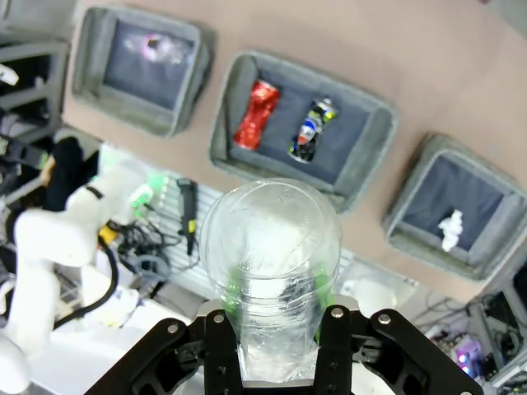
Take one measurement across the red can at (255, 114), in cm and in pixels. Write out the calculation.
Real span ≈ 4.0 cm
Endpoints: (246, 111), (267, 119)
Span in pixels = sqrt((267 - 246)^2 + (119 - 111)^2) = 22 px
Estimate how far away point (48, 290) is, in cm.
53.0
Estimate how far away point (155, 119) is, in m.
0.598
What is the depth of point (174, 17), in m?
0.501
